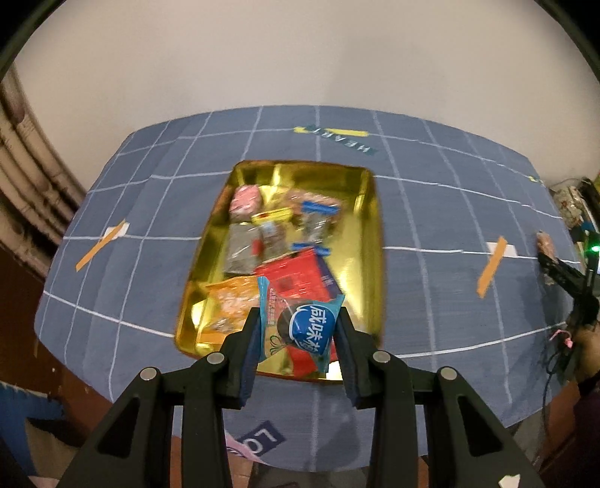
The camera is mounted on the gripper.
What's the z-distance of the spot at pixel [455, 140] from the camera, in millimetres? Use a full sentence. The camera is separated from the spot at pixel [455, 140] by 386 mm.
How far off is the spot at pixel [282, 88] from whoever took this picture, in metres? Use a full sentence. Relative to the camera, the spot at pixel [282, 88] sits at a depth of 0.404 m.
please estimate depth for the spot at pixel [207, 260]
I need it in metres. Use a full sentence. Measured from the camera, the spot at pixel [207, 260] is 0.229 m away.
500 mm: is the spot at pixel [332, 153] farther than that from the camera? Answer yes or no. no
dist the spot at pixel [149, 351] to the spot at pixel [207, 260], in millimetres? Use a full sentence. distance from the spot at pixel [149, 351] to the spot at pixel [207, 260] is roughly 129 mm
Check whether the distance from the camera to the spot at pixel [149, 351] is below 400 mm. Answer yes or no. yes
